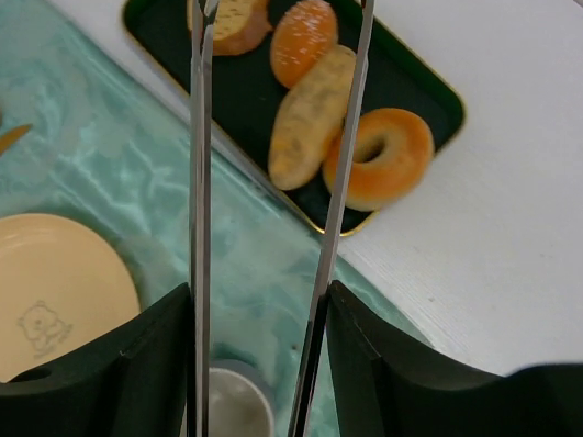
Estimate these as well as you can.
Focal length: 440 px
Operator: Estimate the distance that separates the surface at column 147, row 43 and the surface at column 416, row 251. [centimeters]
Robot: 32.6 cm
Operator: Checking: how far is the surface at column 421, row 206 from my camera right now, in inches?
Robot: 15.8 in
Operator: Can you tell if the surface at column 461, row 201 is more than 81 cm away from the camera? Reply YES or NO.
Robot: NO
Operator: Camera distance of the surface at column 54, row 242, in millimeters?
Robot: 373 mm
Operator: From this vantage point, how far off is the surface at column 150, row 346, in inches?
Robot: 3.6 in
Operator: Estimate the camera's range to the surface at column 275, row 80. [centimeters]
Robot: 41.9 cm
